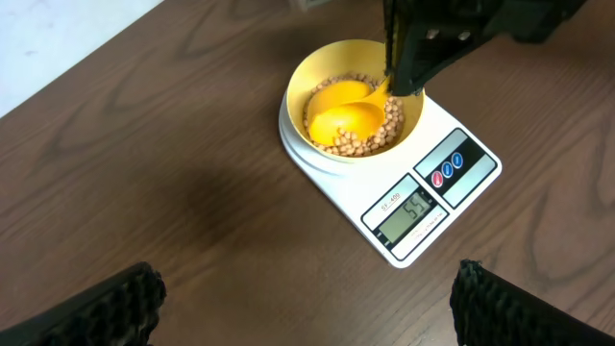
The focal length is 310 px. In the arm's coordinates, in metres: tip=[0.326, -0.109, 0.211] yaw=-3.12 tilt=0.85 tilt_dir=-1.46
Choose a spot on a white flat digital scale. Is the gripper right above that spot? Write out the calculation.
White flat digital scale: pixel (437, 130)
Where the gripper would land: (331, 294)
Gap right in the image ~ 0.112 m
Gap up in the image ~ 0.158 m
Image right, in the arm's axes = (cos(yaw), sin(yaw)) = (cos(-3.12), sin(-3.12)) = (-1.000, -0.022)
Image up, in the arm's axes = (-sin(yaw), cos(yaw)) = (0.022, -1.000)
Move = gap right * image right + gap up * image up = 0.112 * (-1.000, -0.022) + 0.158 * (0.022, -1.000) = (-0.109, -0.160) m
Target = tip + move = (0.326, -0.109) + (-0.109, -0.160) = (0.217, -0.269) m
Distance to move = sqrt((-0.109)**2 + (-0.160)**2) = 0.194 m
Lined up (within 0.02 m)? 0.194 >= 0.02, so no
